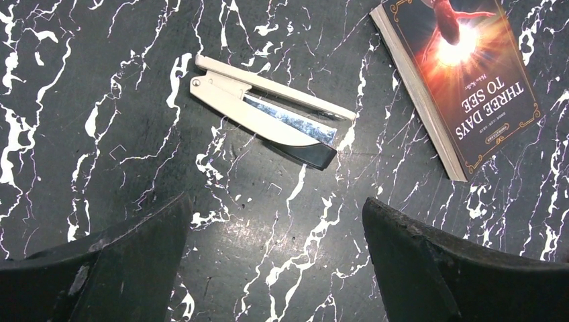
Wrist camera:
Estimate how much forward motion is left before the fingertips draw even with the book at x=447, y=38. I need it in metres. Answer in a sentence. Only counting the approach direction, the book is forward of the fingertip plane by 0.215 m.
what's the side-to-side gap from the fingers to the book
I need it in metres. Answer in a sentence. The left/right displacement of the book relative to the tool tip is 0.181 m to the right.
